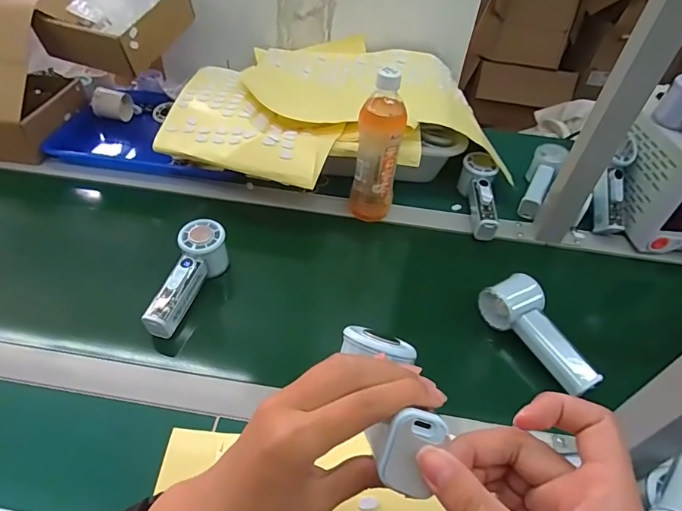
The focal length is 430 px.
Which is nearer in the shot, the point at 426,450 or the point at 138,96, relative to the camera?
the point at 426,450

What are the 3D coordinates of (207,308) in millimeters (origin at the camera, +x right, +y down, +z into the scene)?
(-180, 72, 581)

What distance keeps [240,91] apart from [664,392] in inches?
25.06

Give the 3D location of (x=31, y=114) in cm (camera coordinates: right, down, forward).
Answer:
(-49.3, -22.5, 68.1)

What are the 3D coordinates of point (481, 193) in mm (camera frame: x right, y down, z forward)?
(214, -94, 669)

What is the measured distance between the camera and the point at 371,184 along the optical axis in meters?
0.620

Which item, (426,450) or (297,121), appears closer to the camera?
(426,450)

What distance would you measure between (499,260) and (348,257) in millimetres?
241

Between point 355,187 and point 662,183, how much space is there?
428 millimetres

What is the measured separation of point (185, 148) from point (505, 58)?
1.997m

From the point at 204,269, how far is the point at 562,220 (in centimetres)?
50.2

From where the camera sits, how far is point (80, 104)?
785 millimetres

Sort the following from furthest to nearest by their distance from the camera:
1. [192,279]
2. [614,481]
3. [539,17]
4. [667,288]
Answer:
[539,17]
[667,288]
[192,279]
[614,481]

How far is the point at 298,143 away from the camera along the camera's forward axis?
61.5 centimetres

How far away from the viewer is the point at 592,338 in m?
0.766

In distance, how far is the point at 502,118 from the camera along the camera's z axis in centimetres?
221.7

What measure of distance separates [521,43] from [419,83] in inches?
67.75

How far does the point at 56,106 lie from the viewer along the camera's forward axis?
0.726 meters

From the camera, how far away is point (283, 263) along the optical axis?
29.02 inches

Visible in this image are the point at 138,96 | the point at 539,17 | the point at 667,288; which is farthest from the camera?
the point at 539,17

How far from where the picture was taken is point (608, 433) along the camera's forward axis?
0.642ft

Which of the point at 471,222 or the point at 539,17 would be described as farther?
the point at 539,17

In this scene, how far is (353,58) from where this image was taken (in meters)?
0.821
